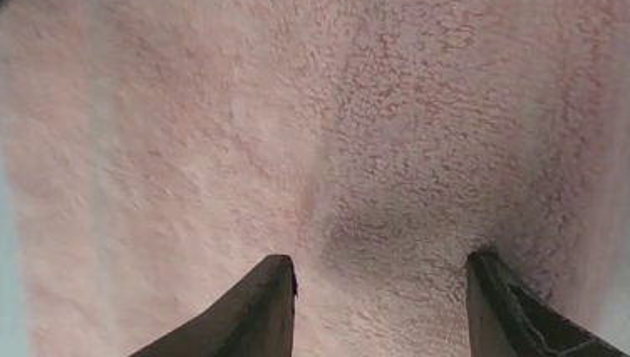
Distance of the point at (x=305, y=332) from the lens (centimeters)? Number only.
18.3
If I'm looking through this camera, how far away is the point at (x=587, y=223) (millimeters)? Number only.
137
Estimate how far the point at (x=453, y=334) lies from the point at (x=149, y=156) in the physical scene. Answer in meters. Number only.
0.090
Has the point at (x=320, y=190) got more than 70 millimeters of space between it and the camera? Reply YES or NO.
YES
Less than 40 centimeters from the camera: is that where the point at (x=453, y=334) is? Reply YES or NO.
YES
